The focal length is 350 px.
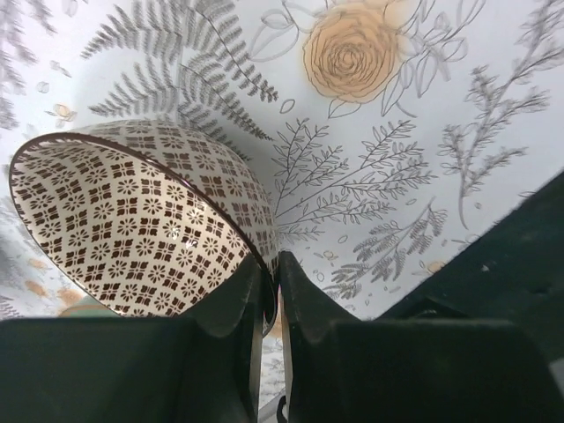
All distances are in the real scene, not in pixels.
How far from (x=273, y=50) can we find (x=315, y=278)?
15.0cm

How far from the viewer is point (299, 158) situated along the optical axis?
0.18 meters

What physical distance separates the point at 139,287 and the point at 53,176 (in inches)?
2.74

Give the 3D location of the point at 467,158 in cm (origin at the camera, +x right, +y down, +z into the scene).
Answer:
(9.3, -2.7, 16.5)

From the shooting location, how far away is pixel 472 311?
23.5 cm

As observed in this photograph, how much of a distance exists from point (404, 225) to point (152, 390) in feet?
0.61

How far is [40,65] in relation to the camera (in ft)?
0.58

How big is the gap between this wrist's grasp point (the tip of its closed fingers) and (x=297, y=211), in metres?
0.06

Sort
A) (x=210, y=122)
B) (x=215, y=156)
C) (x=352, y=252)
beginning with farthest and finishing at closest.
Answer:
(x=352, y=252), (x=210, y=122), (x=215, y=156)

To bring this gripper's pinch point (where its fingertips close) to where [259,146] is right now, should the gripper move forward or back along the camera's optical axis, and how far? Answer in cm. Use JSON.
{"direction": "forward", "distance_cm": 3.4}

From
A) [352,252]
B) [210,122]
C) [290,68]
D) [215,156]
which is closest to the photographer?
[215,156]

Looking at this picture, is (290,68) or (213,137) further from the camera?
(213,137)

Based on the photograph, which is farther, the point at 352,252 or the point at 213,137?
the point at 352,252

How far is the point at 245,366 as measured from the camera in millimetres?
78

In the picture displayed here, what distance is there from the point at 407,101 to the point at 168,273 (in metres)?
0.15

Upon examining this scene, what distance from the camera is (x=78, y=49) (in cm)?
16.9

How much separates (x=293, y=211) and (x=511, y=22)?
0.13 m

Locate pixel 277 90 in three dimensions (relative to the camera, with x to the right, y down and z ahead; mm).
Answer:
(1, -58, 162)

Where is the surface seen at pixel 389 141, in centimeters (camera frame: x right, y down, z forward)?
(5.6, -3.6, 16.7)

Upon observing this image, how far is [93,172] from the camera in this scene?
15.8 cm

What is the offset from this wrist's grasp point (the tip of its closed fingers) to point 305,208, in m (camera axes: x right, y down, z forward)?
(0.019, -0.022, 0.054)

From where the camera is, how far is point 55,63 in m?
0.18

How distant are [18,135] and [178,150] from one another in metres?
0.16

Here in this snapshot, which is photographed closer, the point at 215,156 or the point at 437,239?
the point at 215,156

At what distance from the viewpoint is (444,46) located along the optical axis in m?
0.14

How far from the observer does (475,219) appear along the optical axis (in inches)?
7.32

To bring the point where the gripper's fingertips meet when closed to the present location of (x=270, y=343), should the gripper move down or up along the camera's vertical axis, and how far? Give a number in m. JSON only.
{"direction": "down", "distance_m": 0.097}
